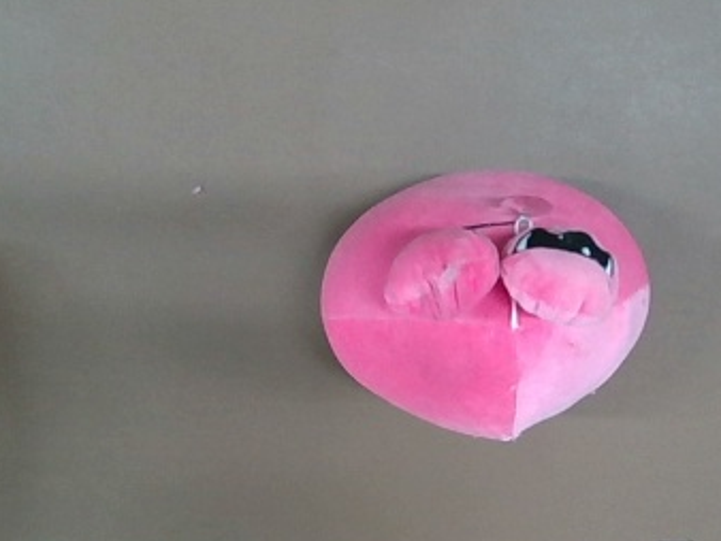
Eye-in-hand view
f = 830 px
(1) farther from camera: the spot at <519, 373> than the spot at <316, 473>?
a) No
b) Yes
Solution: a
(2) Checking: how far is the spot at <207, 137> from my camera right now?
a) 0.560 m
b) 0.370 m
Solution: a
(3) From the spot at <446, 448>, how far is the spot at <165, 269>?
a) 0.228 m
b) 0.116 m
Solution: a
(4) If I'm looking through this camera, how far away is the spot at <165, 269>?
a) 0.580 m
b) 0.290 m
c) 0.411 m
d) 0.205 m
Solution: a
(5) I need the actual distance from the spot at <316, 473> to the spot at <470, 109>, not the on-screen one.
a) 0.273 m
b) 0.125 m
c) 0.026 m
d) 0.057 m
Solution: a
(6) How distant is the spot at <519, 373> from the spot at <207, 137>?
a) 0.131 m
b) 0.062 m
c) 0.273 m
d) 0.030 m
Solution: c
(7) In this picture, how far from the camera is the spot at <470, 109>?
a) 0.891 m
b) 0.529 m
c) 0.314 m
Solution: b
